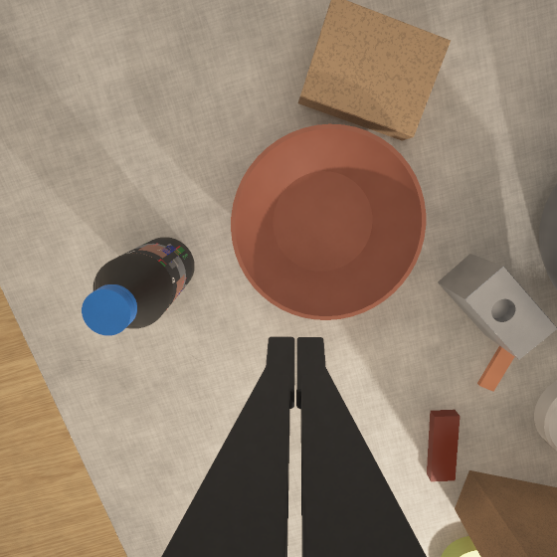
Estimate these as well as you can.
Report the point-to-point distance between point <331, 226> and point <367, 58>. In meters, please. 0.141 meters
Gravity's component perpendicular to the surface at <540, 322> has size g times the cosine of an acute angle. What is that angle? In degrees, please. 0°
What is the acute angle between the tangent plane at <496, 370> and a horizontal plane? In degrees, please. 0°
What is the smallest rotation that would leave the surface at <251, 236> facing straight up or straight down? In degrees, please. 51°
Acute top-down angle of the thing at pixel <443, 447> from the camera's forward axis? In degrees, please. 1°
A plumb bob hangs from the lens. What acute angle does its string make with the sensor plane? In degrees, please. 77°
